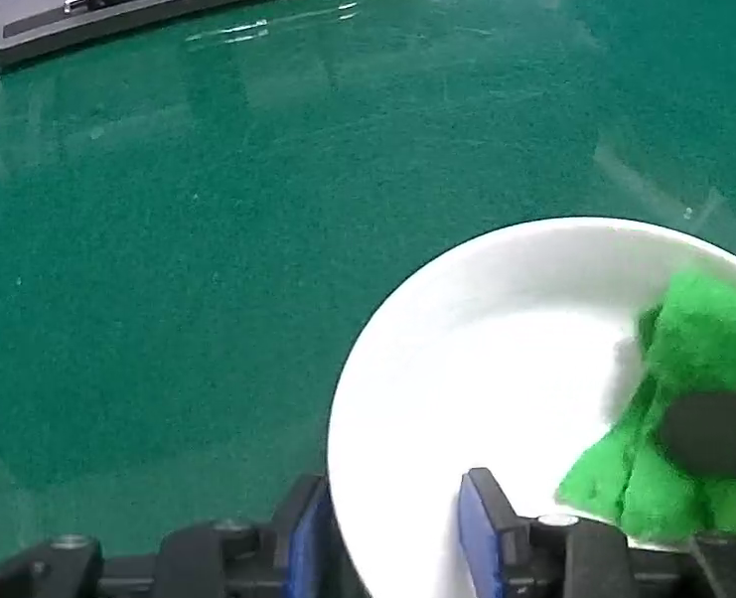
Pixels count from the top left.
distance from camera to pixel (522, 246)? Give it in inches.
Around 6.4 in
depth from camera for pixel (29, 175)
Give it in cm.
Around 26.6 cm
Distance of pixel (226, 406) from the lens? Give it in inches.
Around 7.9 in
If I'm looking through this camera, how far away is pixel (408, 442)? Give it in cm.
Around 14.6 cm
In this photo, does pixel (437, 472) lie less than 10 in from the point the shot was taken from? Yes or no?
Yes
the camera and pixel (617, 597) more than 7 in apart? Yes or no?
No
